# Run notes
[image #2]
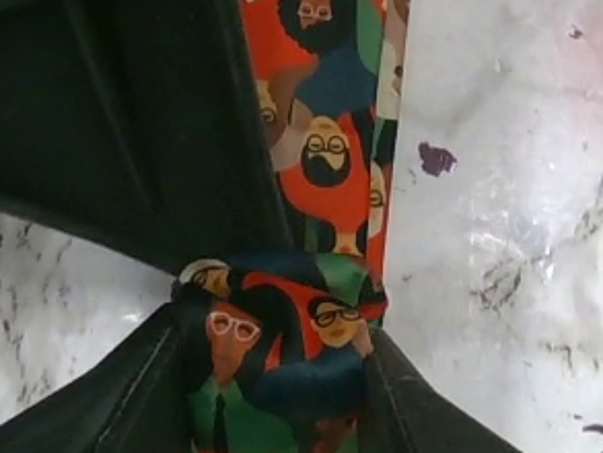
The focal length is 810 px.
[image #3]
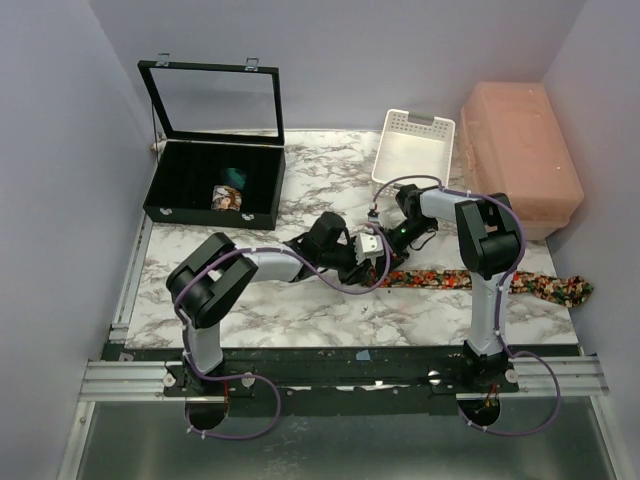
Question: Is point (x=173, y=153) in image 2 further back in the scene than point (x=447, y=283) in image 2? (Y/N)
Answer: N.

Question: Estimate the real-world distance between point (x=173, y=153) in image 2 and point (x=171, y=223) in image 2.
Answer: Somewhere around 0.6 inches.

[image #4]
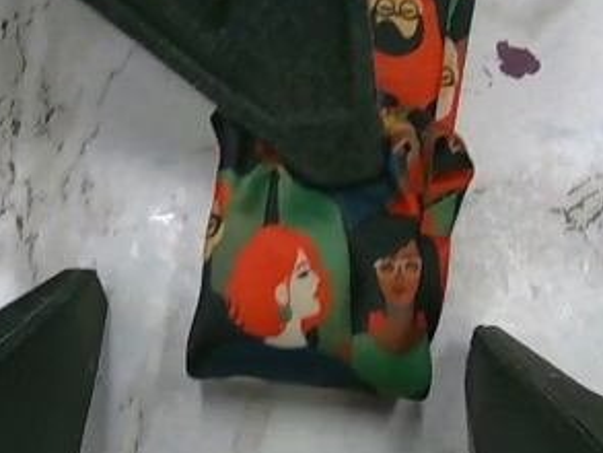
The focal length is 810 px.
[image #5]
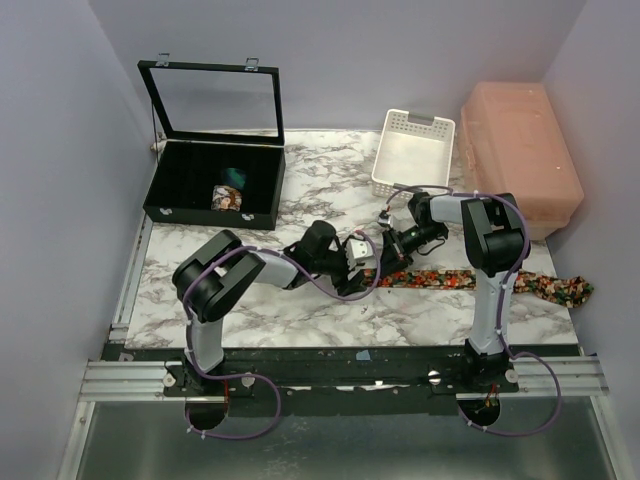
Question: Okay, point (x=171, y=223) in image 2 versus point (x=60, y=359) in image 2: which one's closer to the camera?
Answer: Point (x=171, y=223) in image 2 is nearer.

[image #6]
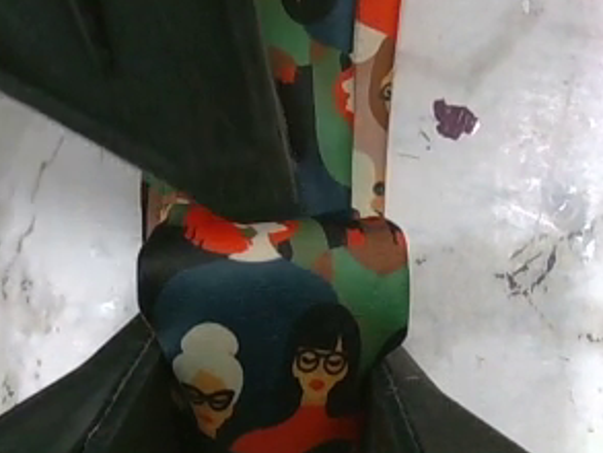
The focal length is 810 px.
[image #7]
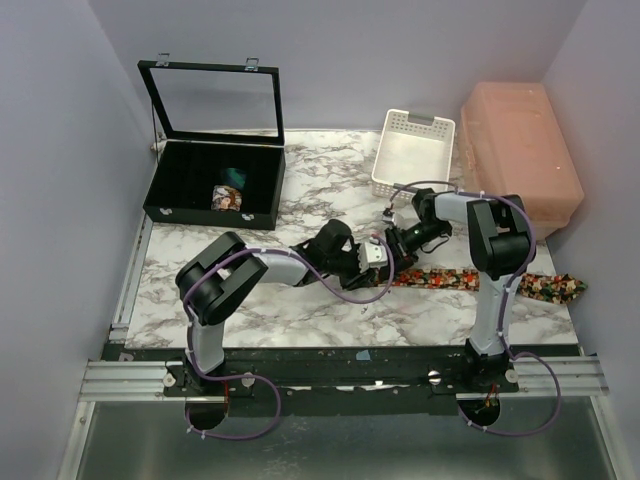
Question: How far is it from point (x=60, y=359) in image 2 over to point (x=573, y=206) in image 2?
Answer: Somewhere around 4.9 inches.

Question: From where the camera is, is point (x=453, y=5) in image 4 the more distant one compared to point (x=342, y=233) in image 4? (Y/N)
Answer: Y.

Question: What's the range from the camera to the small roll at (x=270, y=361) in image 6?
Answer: 4.9 inches, roughly.

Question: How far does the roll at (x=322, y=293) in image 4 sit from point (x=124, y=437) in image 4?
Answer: approx 1.9 inches

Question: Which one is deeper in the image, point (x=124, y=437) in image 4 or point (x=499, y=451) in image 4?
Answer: Point (x=124, y=437) in image 4 is deeper.

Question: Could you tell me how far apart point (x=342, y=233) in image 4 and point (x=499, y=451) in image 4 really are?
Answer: My estimate is 1.7 inches.

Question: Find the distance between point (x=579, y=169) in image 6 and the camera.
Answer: Roughly 6.4 inches.

